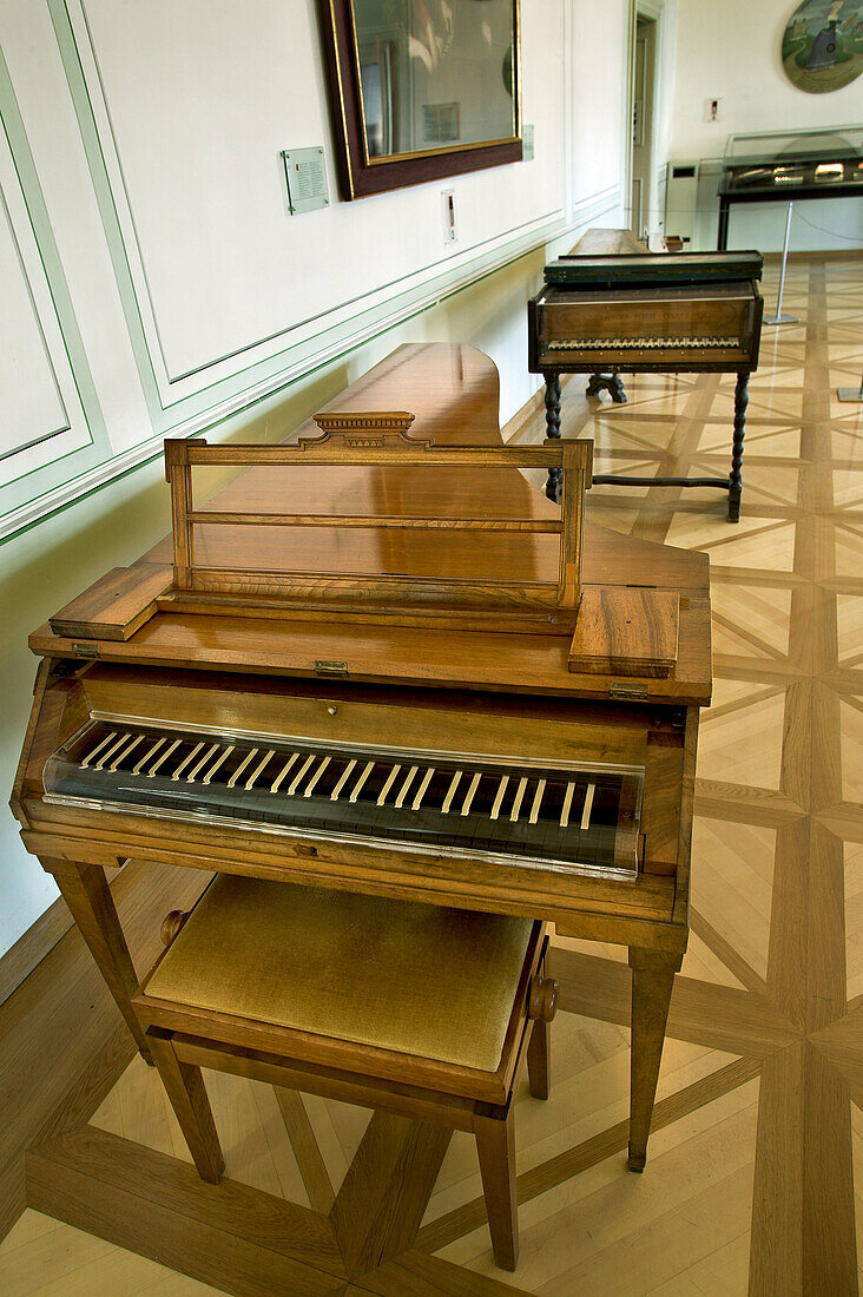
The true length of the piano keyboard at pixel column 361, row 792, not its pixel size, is 3 ft.
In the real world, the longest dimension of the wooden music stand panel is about 2 ft.
